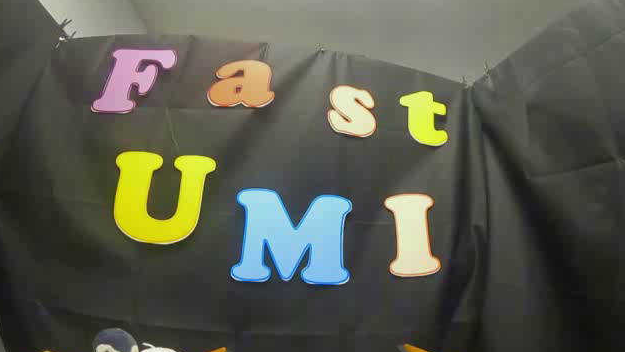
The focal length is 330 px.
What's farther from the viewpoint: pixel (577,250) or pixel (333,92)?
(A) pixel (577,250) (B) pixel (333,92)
B
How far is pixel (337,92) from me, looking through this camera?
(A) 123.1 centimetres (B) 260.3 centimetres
A
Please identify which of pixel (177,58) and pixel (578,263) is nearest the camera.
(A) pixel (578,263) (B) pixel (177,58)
A
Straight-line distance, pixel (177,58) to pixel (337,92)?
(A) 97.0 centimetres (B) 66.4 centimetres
B
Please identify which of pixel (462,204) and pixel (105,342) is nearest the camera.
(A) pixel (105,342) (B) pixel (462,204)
A
